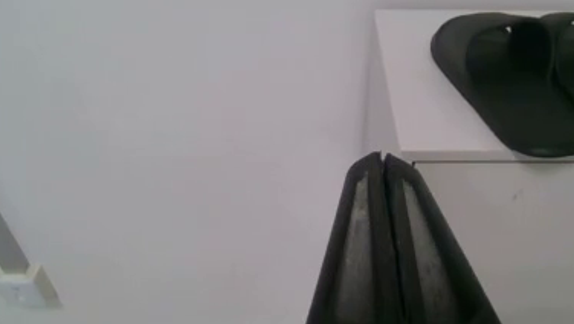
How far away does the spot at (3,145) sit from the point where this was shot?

29.0 in

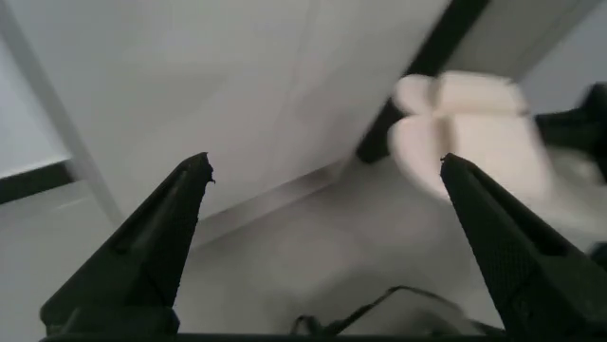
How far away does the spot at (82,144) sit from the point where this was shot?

10.6 in

